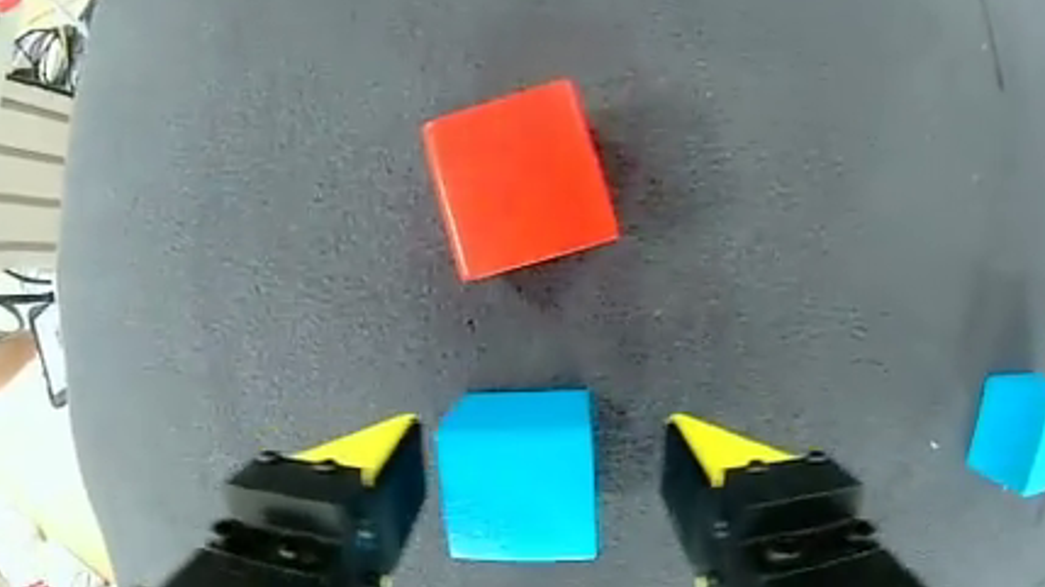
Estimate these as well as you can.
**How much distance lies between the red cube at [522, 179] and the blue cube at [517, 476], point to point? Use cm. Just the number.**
5.2

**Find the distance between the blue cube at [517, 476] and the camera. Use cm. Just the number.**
8.4

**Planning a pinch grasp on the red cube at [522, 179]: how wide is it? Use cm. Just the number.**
2.9

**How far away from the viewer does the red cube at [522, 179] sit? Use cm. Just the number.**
8.6

